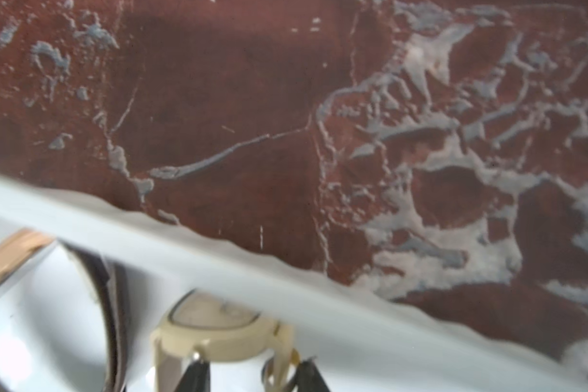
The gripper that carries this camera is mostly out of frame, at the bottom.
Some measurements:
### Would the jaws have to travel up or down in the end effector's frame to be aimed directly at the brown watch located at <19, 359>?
Down

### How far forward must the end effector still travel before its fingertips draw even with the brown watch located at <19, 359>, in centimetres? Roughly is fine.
2 centimetres

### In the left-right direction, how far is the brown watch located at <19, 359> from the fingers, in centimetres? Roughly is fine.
Left 9 centimetres

